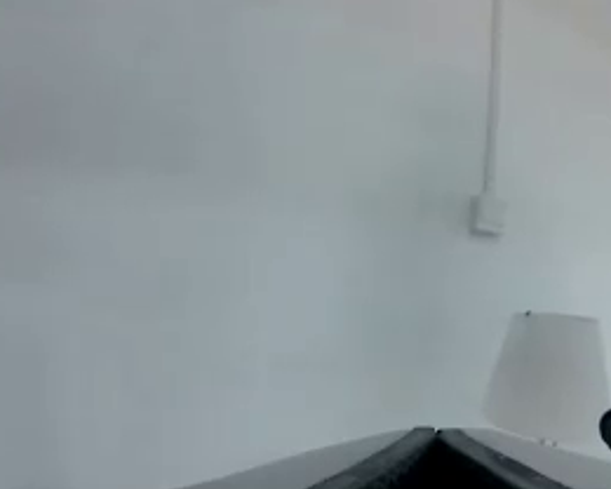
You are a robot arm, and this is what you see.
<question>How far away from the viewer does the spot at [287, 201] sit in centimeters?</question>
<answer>around 78.9 cm</answer>
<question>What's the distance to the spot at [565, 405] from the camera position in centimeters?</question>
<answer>around 37.1 cm</answer>
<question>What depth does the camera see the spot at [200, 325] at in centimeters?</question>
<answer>around 76.0 cm</answer>
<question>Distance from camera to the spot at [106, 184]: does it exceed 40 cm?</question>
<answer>yes</answer>
